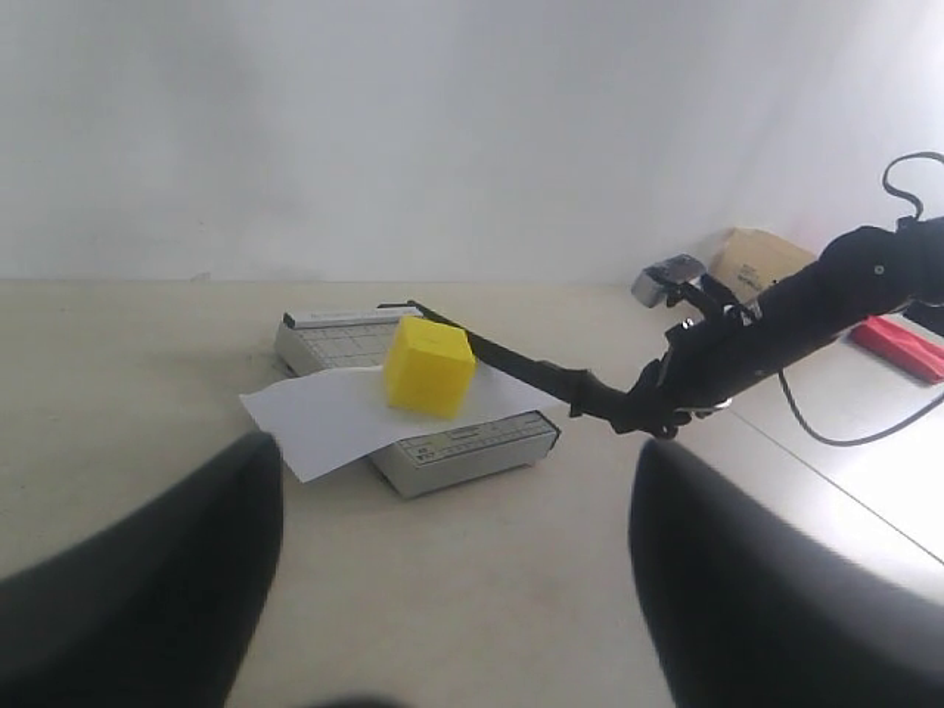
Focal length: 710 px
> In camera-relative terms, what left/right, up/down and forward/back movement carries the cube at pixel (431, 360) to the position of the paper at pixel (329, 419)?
Left: 8.1 cm, down: 4.7 cm, back: 2.0 cm
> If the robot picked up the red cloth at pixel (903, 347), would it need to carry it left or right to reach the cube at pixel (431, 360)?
Left
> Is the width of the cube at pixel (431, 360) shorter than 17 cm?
Yep
